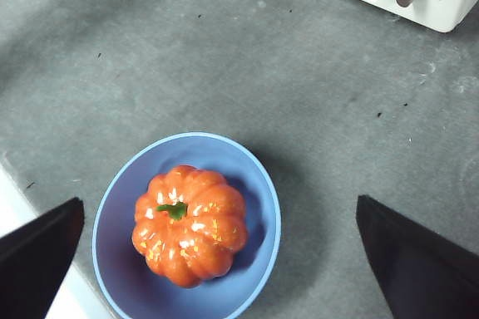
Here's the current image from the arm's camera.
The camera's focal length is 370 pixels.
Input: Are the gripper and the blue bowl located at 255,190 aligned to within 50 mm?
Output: no
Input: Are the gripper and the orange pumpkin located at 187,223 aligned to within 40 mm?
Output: no
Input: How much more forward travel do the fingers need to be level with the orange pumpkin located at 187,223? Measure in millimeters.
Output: around 104 mm
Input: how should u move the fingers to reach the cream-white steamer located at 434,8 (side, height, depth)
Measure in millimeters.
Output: right 156 mm; up 48 mm; forward 180 mm
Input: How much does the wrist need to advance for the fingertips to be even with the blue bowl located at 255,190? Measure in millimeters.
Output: around 145 mm
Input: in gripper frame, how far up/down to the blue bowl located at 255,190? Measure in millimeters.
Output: down 84 mm
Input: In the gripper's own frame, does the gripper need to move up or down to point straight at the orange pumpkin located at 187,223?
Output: down
